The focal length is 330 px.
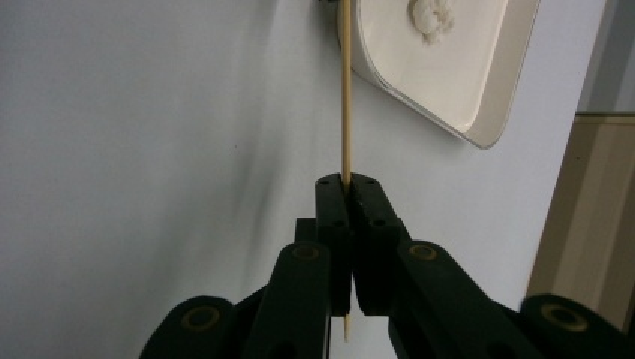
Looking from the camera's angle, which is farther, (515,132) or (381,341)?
(515,132)

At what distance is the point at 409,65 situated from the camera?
16.2 centimetres

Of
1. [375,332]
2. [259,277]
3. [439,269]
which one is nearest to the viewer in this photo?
[439,269]

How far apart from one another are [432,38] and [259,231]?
127 mm

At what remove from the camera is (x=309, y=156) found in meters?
0.134

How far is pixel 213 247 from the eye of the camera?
4.46 inches

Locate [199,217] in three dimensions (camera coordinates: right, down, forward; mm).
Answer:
(-39, 13, 108)

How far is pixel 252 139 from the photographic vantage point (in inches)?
4.57

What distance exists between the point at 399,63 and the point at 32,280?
157 millimetres

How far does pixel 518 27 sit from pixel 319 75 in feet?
0.538

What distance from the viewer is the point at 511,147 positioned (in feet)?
0.888

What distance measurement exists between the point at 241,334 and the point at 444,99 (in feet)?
0.564

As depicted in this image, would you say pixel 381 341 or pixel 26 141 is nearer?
pixel 26 141

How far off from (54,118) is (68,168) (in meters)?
0.013

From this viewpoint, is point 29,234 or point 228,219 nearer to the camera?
point 29,234

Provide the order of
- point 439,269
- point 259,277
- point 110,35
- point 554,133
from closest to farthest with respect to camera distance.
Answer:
point 439,269 → point 110,35 → point 259,277 → point 554,133

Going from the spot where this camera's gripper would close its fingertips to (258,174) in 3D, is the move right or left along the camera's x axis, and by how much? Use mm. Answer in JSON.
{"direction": "left", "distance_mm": 30}

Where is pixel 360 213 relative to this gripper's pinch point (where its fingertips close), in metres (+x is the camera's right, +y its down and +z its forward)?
(0.002, 0.002, -0.029)

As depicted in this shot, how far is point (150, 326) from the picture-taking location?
0.103 metres

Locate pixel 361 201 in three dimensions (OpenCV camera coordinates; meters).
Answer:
(0.012, 0.006, 0.085)

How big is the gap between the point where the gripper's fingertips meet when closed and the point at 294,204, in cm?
2.8

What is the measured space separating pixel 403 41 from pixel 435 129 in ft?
0.193

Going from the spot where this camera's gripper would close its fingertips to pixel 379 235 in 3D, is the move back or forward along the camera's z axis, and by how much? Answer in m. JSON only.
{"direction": "back", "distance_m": 0.039}

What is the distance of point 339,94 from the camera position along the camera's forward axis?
0.139 metres

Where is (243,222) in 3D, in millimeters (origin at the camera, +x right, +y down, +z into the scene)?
(-27, 16, 119)

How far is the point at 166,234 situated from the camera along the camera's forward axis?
0.102 meters

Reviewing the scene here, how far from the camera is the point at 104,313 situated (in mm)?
94
